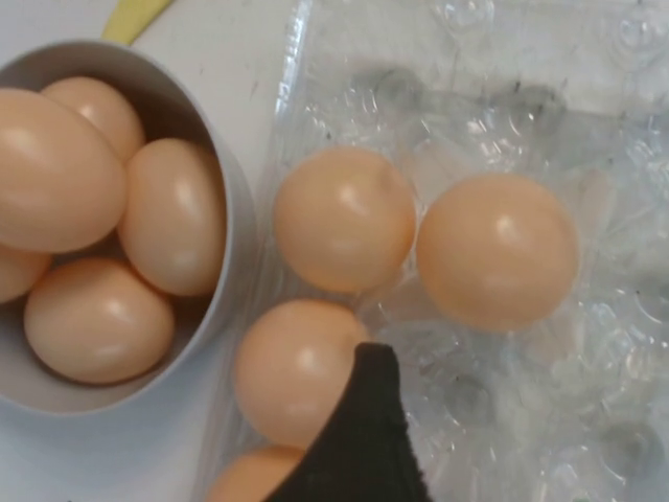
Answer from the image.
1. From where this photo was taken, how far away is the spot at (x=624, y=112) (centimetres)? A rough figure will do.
~20 cm.
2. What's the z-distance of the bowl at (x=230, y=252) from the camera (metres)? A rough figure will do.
~0.19 m.
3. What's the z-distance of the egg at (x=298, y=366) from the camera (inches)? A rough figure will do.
~7 in.
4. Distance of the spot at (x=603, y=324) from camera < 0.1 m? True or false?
False.
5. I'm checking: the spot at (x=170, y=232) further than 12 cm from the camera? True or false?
True.
